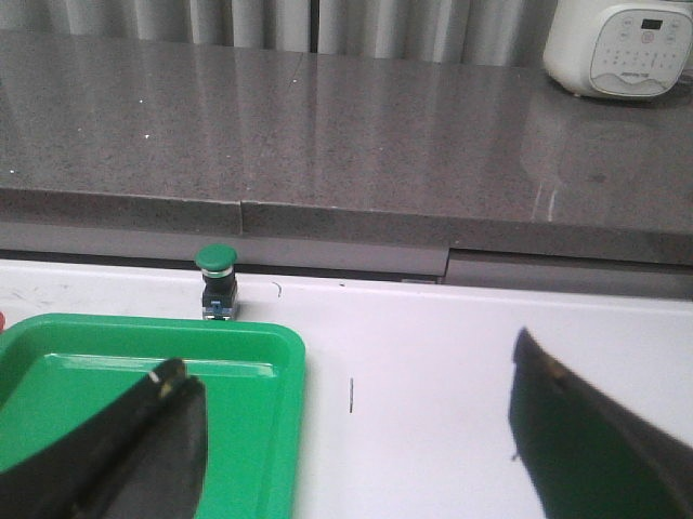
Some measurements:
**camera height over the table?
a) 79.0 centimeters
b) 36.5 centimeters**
b)

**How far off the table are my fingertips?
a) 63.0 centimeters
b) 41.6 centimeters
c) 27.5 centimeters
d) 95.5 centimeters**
c)

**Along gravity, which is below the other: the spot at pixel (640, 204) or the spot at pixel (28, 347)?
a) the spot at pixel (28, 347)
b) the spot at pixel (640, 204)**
a)

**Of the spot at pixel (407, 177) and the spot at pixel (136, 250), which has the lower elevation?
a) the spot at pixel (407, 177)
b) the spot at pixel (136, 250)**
b)

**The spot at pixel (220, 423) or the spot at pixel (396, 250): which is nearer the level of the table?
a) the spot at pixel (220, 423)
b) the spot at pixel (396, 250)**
a)

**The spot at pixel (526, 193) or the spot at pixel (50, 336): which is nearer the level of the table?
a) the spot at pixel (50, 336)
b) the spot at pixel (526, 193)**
a)

